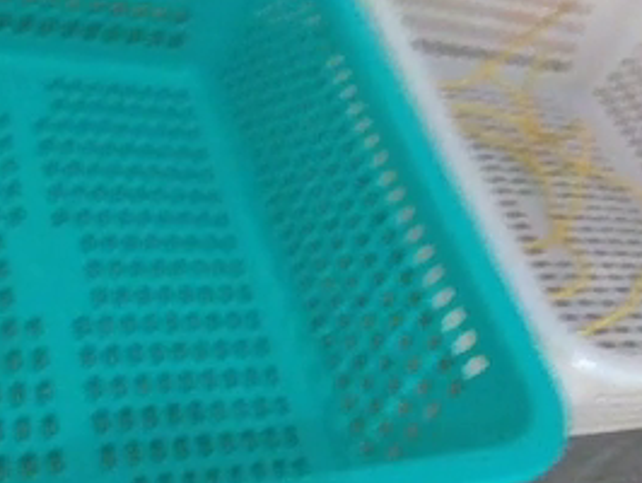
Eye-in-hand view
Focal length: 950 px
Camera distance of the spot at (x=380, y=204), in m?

0.387 meters.

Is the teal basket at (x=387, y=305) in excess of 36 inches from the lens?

No.

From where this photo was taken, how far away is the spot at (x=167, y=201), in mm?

458 millimeters.

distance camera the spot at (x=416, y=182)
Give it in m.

0.371 meters.

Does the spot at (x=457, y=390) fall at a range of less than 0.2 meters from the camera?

No.

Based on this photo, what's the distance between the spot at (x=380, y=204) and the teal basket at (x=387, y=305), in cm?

4.2 centimeters.

